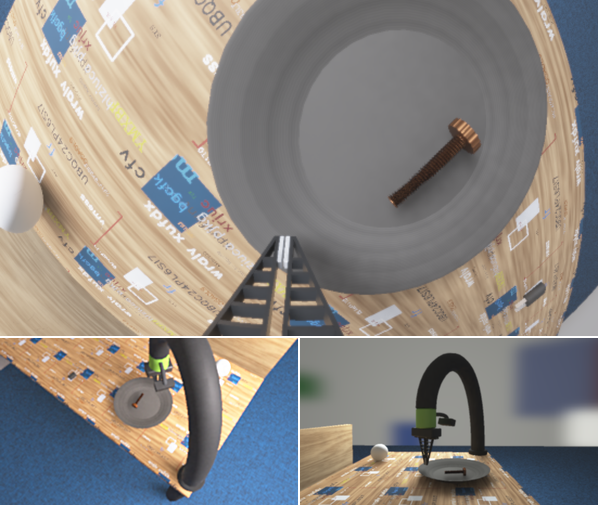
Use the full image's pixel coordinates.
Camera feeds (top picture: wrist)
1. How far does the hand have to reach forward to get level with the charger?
2.4 cm
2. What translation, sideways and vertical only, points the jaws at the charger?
Right 31.1 cm and down 15.5 cm
